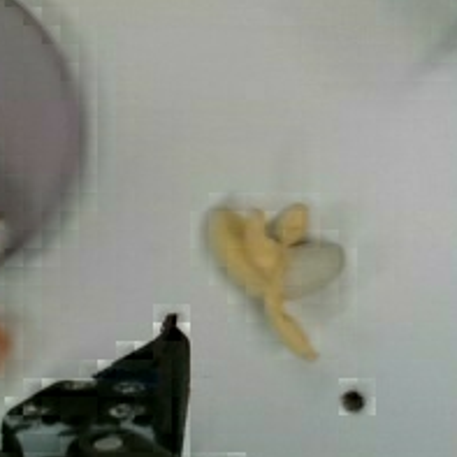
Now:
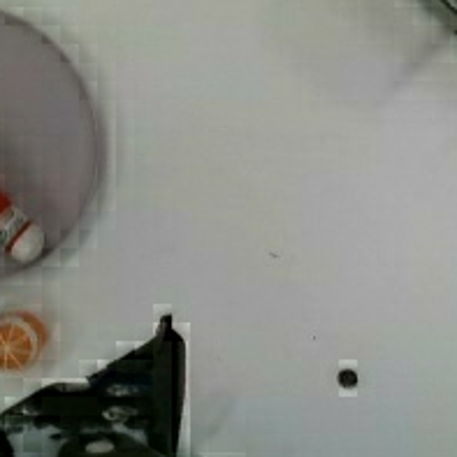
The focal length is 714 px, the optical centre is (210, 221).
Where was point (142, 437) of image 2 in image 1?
on the gripper
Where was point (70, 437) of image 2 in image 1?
on the gripper
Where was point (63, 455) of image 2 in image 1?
on the gripper
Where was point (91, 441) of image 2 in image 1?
on the gripper
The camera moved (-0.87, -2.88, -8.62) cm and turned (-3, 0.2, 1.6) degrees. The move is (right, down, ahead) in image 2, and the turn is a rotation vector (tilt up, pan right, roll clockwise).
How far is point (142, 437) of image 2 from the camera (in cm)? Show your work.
In image 1: it moves with the camera, so can't triangulate
Depth by eye: about 10.8 cm
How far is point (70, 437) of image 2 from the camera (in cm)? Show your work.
In image 1: it moves with the camera, so can't triangulate
Depth by eye: about 10.2 cm
